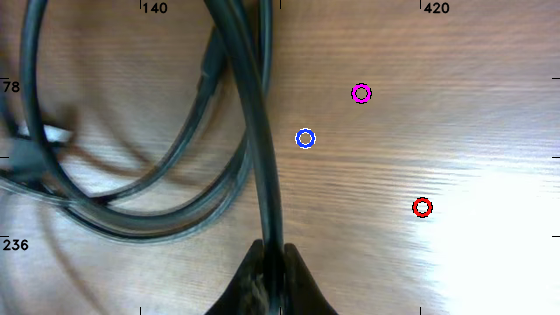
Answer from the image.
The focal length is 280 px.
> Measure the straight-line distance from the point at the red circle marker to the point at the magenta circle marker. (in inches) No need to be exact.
2 inches
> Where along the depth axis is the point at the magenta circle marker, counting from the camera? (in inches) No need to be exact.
5 inches
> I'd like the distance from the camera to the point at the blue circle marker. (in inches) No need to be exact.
5 inches
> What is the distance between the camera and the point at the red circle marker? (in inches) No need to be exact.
5 inches
